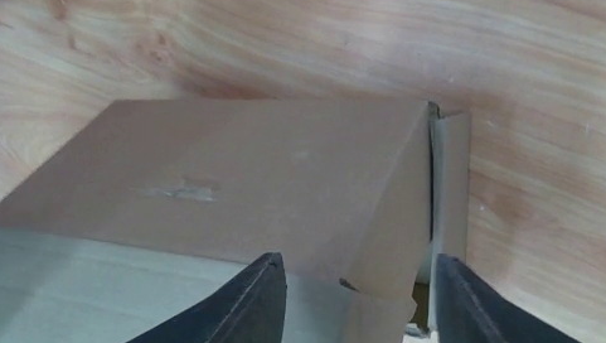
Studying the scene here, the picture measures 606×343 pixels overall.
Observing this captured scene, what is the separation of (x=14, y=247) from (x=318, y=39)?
6.59 inches

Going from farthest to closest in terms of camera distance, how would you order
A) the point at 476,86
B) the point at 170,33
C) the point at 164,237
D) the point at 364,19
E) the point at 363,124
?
the point at 170,33
the point at 364,19
the point at 476,86
the point at 363,124
the point at 164,237

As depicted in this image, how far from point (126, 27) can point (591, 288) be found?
0.991 ft

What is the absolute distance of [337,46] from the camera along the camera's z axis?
27.9 centimetres

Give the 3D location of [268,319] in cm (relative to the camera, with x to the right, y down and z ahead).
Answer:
(-0.7, 3.3, 11.9)

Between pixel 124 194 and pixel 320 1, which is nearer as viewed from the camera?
pixel 124 194

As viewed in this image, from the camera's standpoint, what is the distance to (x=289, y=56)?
295 mm

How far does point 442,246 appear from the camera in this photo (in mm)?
221

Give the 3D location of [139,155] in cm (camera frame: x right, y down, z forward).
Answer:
(-6.8, -0.6, 23.7)

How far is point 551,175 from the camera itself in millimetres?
235

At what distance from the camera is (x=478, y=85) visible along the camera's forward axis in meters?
0.246

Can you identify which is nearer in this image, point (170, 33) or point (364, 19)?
point (364, 19)

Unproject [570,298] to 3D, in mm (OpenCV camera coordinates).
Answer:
(125, 59, 237)

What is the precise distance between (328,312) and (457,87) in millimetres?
144

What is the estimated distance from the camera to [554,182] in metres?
0.234

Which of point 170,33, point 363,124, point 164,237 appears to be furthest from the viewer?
point 170,33

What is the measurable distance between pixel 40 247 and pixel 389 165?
0.133 metres

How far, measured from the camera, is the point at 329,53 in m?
0.282

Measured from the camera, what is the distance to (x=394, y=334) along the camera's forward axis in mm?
184

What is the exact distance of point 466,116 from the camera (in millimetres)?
241

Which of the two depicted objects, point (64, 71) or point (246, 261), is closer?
point (246, 261)

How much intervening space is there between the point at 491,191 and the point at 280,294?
0.151 meters

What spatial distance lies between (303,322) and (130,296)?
2.62 inches
